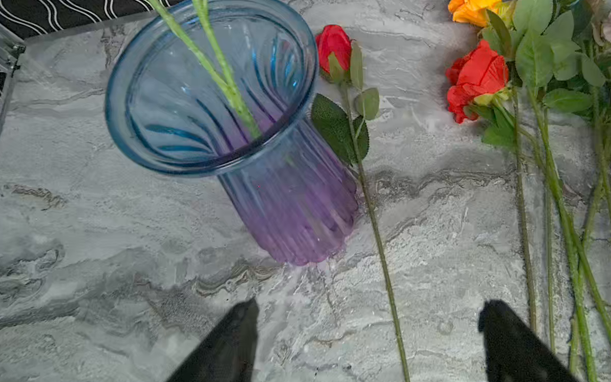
Operator: From this vantage point, how far off is the surface at (14, 349)?
Robot: It's roughly 39 centimetres from the lens.
Operator: Is the surface at (300, 378) at less than 20 centimetres from the camera?
Robot: Nope
Operator: Is the surface at (342, 345) nearer the camera than the surface at (101, 361), or is it the reverse?
Robot: The closer one is the surface at (342, 345).
